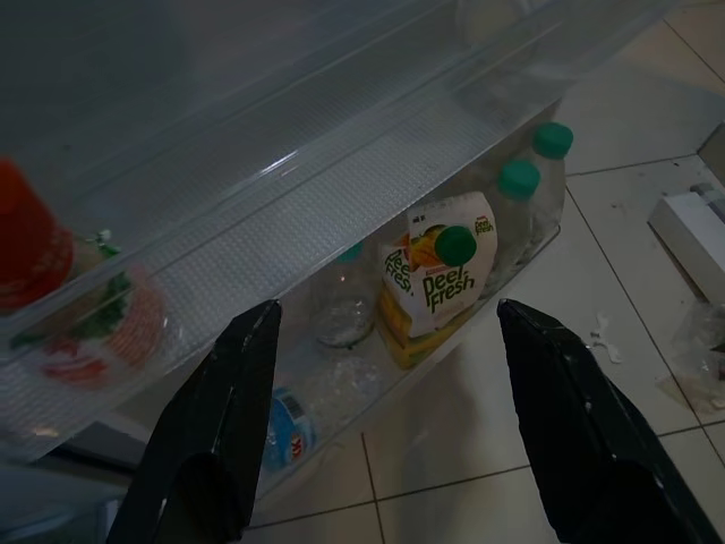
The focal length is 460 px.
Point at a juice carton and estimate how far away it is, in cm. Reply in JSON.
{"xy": [435, 283], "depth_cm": 31.6}
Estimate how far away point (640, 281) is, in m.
0.884
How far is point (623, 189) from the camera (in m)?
0.968
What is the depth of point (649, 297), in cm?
87.0
